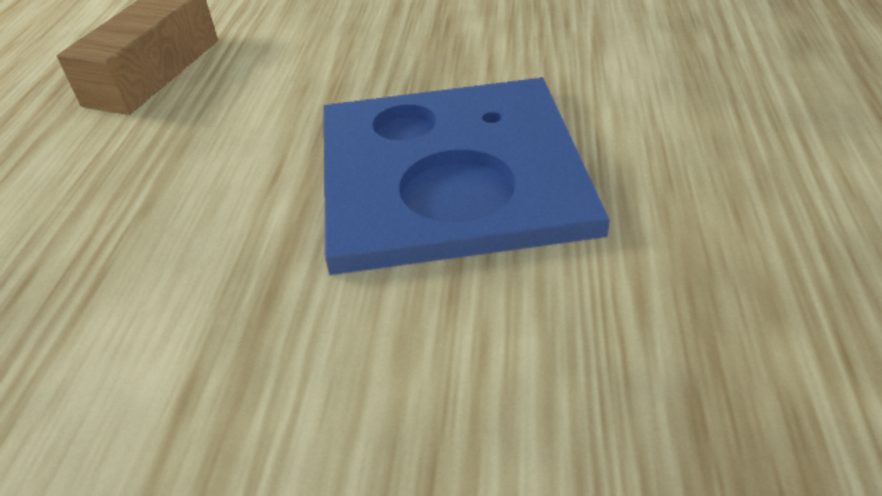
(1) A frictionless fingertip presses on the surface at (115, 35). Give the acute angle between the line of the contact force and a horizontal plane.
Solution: About 90 deg.
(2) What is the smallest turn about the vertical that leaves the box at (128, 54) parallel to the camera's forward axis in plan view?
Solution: About 24 deg.
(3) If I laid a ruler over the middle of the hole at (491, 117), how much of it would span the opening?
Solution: About 0.8 cm.
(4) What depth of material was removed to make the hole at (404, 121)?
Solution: About 0.6 cm.
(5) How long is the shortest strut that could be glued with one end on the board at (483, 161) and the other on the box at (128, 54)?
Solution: About 9.1 cm.
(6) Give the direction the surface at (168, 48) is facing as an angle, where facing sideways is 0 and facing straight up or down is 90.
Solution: About 0 deg.
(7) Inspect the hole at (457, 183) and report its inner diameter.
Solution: About 4.2 cm.
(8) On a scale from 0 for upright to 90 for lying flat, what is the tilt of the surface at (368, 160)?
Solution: About 90 deg.
